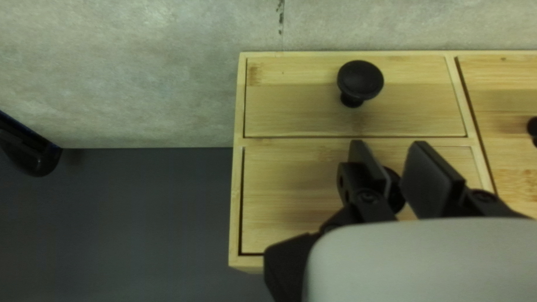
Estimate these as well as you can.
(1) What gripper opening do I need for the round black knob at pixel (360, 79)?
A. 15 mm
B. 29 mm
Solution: B
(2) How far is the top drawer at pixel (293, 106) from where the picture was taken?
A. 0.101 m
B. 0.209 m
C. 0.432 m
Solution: B
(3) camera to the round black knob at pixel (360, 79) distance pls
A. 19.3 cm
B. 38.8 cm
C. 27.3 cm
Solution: A
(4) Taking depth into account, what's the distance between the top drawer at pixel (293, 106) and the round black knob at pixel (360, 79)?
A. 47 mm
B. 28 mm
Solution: A
